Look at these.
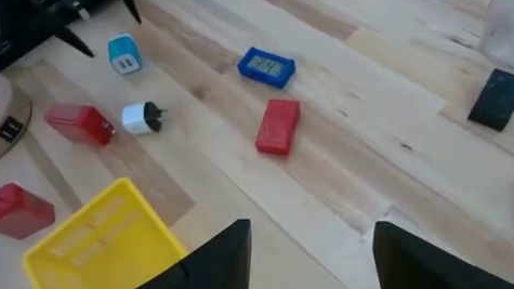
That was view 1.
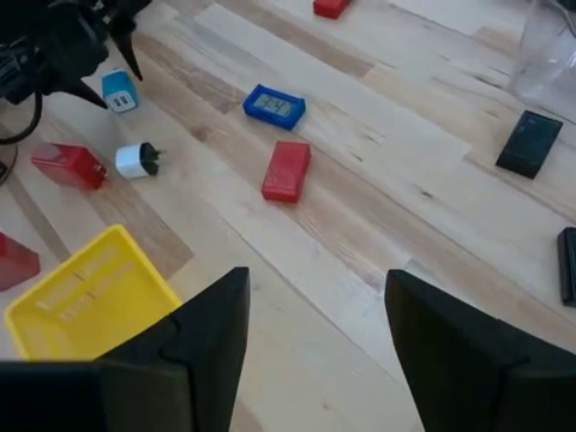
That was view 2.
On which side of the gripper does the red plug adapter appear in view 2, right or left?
left
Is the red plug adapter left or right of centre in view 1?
left
